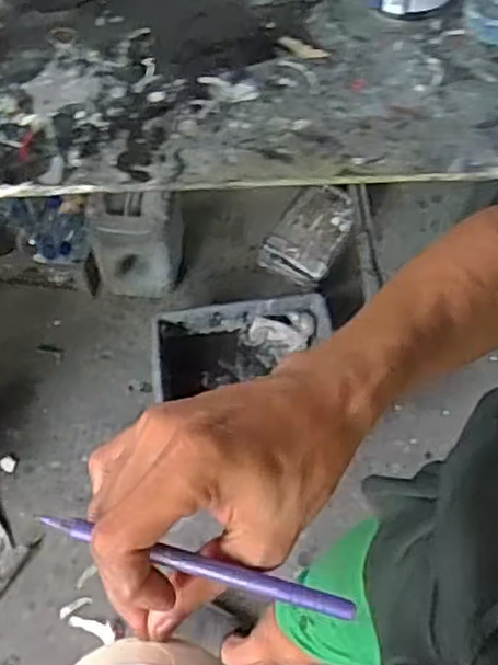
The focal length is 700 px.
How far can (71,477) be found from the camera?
152.6 centimetres

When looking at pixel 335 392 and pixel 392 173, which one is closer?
pixel 335 392

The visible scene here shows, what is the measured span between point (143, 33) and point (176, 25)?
0.042 metres

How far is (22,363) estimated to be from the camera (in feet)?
5.353

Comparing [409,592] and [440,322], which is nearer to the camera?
[440,322]

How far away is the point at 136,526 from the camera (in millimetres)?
253

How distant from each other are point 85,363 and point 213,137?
1.004 metres

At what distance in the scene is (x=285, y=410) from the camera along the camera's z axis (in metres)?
0.289

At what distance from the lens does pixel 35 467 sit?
1531mm

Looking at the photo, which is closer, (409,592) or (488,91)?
(409,592)

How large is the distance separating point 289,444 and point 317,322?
1309 millimetres

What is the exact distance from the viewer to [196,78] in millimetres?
764

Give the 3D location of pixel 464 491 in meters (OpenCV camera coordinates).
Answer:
(0.141, 0.102, 0.484)

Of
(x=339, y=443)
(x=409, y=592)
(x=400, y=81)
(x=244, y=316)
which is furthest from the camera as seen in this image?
(x=244, y=316)

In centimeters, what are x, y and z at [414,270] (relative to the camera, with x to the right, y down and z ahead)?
(9.7, -3.8, 41.6)

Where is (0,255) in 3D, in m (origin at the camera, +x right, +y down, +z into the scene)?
(-0.601, -0.187, 1.637)

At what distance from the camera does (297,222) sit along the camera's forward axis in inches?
64.23

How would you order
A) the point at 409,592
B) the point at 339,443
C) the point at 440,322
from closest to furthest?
the point at 339,443 < the point at 440,322 < the point at 409,592

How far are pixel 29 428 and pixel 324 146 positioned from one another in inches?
43.39

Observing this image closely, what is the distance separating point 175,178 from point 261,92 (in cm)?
15.5

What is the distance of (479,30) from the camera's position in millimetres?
782

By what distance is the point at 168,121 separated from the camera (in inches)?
28.77

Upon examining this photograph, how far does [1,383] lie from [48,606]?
494 millimetres
